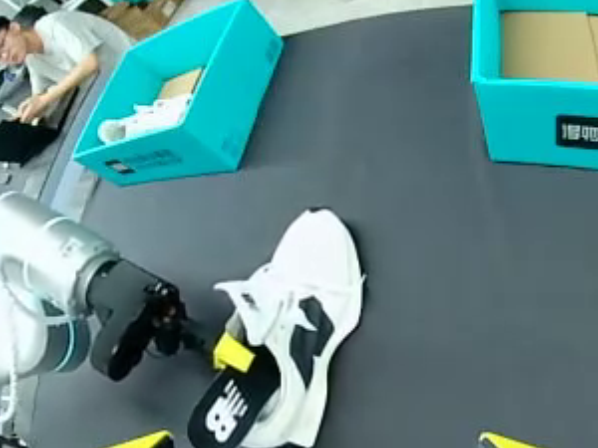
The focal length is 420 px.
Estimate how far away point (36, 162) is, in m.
1.236
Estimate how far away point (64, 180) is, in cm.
102.0
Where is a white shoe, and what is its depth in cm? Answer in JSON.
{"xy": [299, 305], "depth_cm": 44.1}
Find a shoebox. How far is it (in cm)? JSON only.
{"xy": [228, 42], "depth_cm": 58.6}
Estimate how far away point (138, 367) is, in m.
0.638
